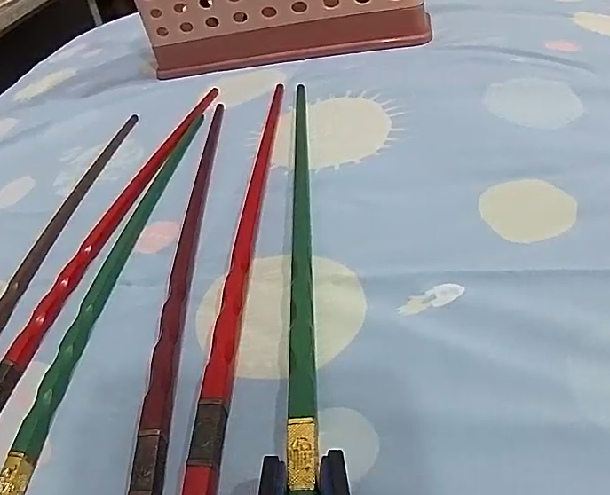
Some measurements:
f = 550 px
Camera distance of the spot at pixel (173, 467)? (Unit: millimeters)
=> 131 millimeters.
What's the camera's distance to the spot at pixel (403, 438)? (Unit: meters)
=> 0.126 meters.
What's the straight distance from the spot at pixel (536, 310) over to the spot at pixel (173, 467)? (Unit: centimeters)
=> 11.0 centimeters.
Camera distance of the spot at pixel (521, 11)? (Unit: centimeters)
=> 34.5 centimeters.
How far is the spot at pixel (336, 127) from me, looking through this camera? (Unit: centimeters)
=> 24.9 centimeters.
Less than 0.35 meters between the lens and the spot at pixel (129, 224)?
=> Yes.
